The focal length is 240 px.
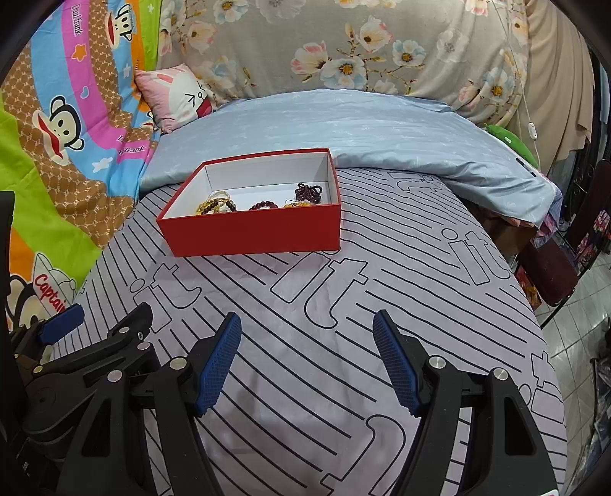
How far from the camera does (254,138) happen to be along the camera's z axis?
525 millimetres

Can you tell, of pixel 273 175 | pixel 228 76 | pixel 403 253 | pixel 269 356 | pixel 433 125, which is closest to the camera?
pixel 269 356

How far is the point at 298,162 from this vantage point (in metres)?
0.39

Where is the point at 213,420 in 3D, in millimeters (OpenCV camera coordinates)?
(-79, 140, 155)

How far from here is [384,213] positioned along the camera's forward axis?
0.33 metres

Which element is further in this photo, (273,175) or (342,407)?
(273,175)

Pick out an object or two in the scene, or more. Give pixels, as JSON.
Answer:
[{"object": "tiled floor", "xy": [576, 305]}]

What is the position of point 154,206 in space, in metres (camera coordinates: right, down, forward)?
(-0.311, -0.102, 0.406)

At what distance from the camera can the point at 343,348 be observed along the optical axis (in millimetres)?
200

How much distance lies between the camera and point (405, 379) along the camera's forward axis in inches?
2.81

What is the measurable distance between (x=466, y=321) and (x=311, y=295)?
6.71 inches

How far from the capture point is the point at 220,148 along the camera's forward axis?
1.636 ft

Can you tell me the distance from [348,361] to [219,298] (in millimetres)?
150

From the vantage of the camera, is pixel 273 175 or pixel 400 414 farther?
pixel 273 175

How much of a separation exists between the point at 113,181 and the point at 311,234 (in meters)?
0.53

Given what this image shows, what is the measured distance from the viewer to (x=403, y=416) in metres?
0.15

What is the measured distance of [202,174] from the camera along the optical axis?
37.6cm

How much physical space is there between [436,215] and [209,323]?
13.52 inches
